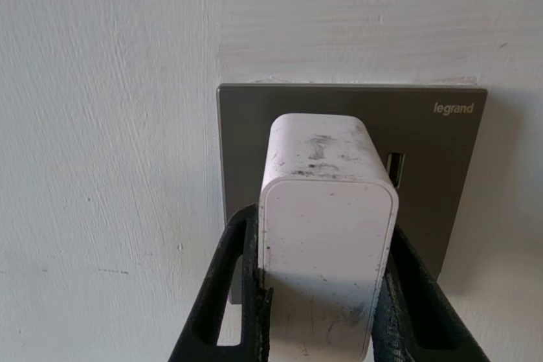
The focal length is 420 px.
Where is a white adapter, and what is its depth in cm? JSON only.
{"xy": [328, 203], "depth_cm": 9.2}
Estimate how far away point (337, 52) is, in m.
0.142
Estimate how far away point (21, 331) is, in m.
0.203
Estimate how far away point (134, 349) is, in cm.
20.9
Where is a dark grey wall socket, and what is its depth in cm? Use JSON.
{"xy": [420, 120], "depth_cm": 14.6}
